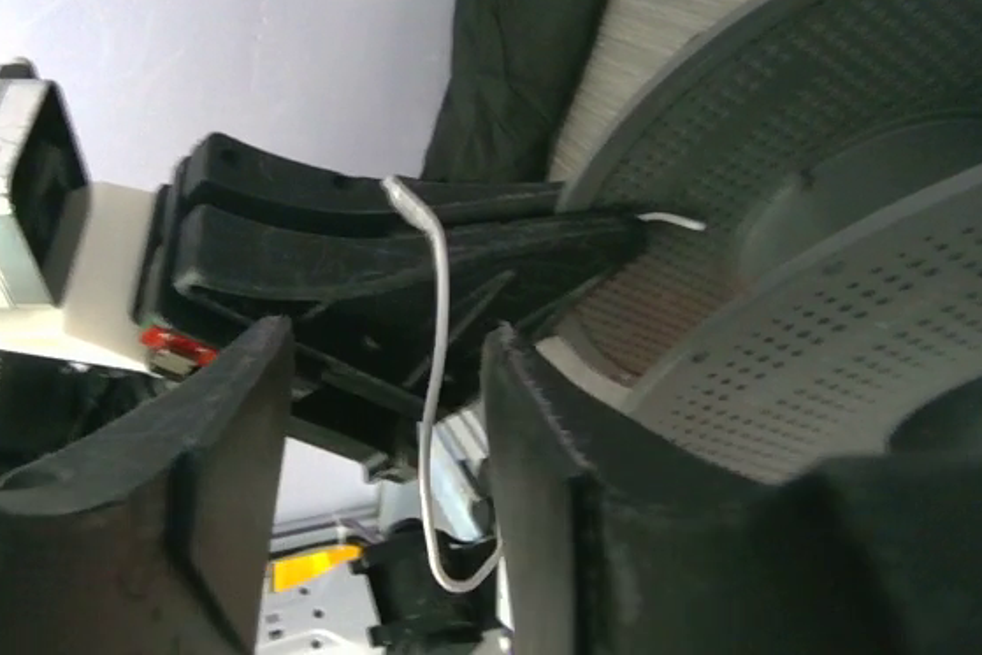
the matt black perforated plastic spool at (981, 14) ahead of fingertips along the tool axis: 0.062 metres
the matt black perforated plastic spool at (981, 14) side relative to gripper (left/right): right
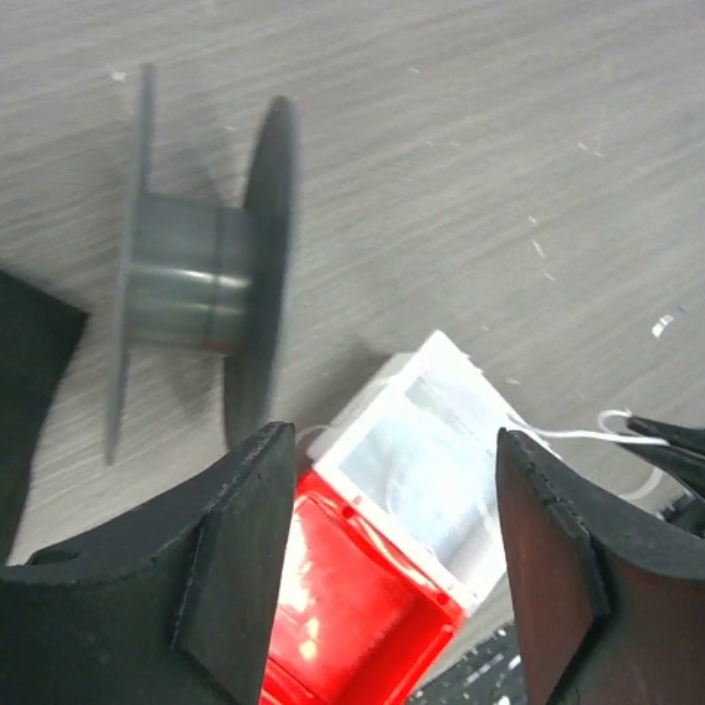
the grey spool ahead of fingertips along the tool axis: 0.149 metres
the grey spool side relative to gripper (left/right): left
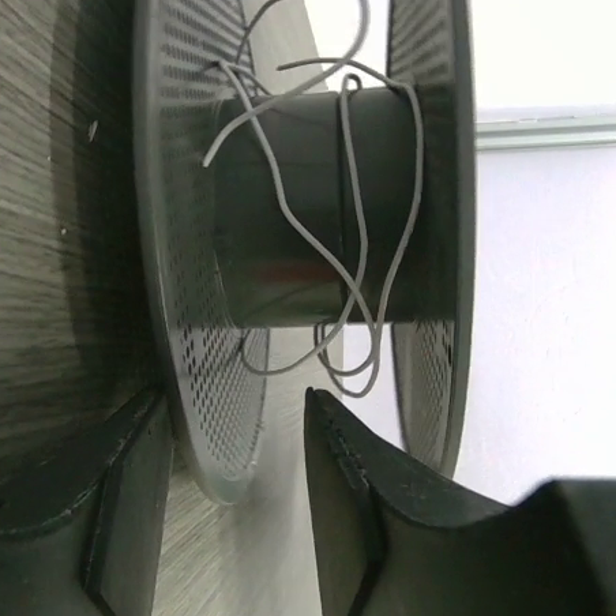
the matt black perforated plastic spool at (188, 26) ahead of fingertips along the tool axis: 0.078 metres
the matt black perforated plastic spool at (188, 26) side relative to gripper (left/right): left
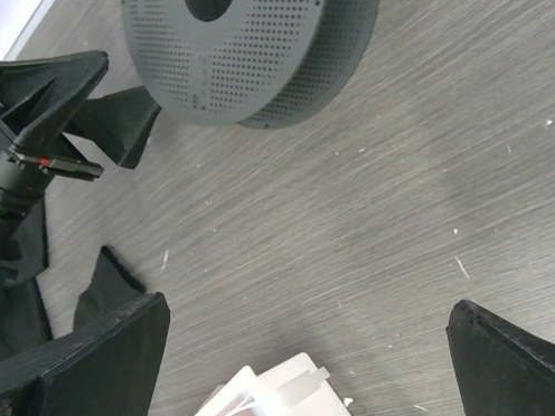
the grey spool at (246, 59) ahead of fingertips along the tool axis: 0.223 metres
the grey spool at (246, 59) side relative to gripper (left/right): left
